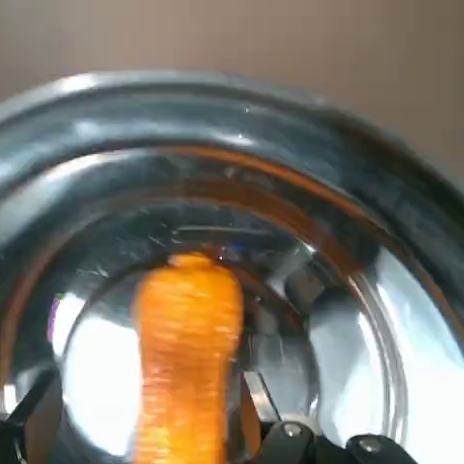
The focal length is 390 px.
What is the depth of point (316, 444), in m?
0.099
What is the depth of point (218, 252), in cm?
19.4
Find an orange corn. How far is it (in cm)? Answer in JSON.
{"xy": [188, 345], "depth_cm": 16.6}
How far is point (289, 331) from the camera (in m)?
0.198
